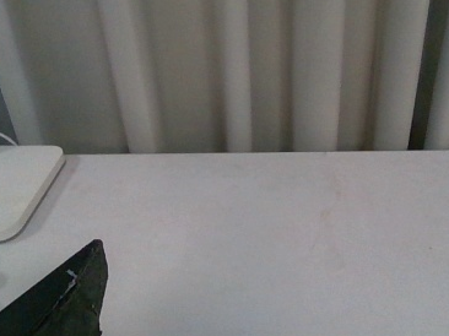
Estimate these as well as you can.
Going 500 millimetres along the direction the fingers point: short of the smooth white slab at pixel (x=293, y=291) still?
no
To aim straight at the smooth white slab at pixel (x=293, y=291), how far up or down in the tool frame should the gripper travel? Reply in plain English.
Offset is 241 millimetres down.
